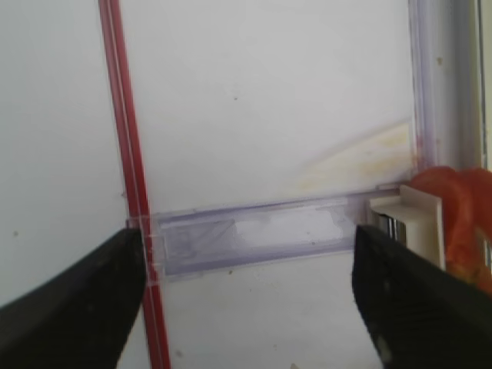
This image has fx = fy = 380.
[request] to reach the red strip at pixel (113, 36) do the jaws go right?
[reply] nope
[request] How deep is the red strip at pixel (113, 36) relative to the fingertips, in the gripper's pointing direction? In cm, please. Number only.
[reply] 10.7
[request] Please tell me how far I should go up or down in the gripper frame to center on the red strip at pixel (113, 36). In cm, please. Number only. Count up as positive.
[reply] 6.1
